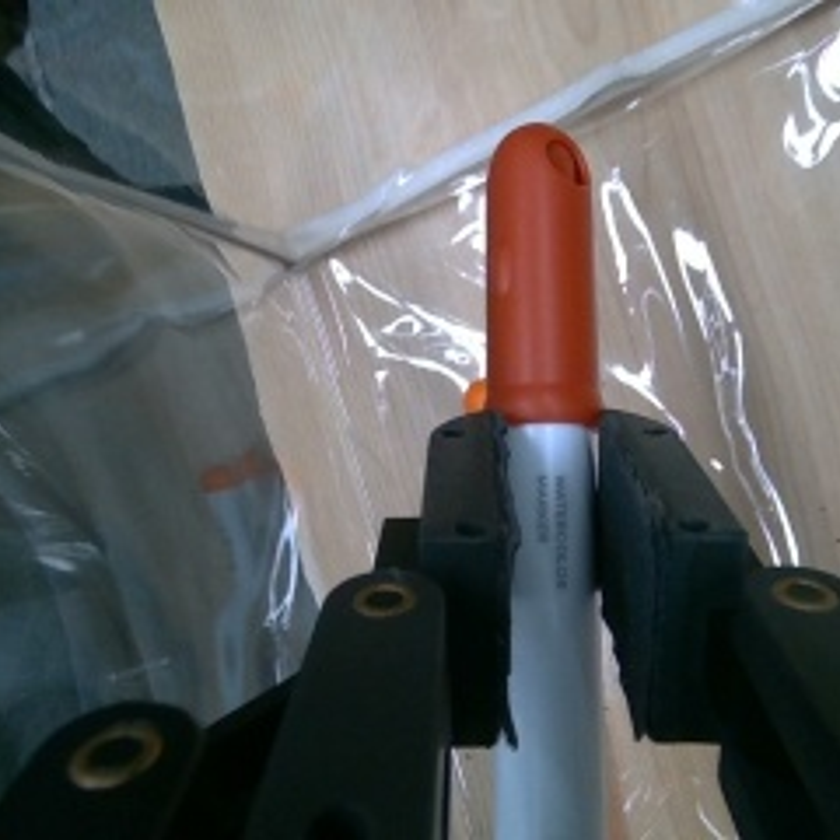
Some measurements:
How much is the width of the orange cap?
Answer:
About 1.8 cm.
